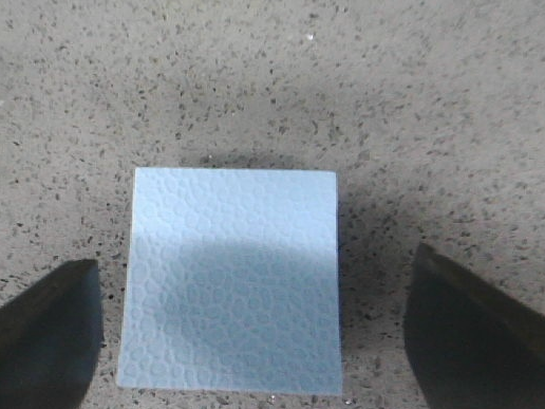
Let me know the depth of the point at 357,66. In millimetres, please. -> Approximately 223 millimetres.
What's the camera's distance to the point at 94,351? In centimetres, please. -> Approximately 10.1 centimetres.
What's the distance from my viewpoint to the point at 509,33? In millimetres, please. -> Approximately 225 millimetres.
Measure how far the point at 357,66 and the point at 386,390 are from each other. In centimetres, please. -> Approximately 13.0 centimetres.
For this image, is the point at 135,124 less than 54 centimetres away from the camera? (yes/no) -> Yes.
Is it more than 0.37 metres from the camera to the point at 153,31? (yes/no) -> No.
